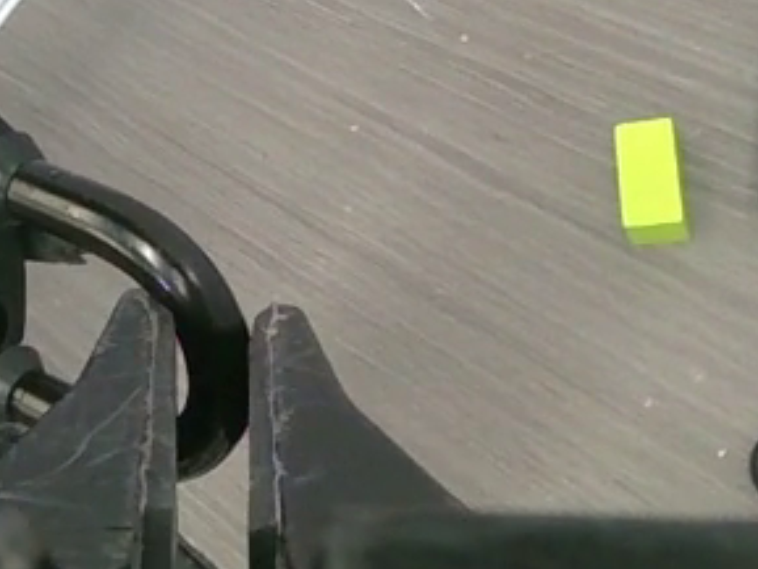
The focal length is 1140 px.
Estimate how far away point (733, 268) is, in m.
0.483
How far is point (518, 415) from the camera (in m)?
0.499
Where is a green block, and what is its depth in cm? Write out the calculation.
Pixel: (651, 203)
Edges: (640, 123), (657, 242)
Span in pixels = sqrt((657 - 640)^2 + (242 - 123)^2) = 120 px
Real span: about 5.4 cm
Depth = focal length * real span / span in pixels = 1140 * 5.4 / 120 = 51.3 cm
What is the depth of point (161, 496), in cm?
8.6
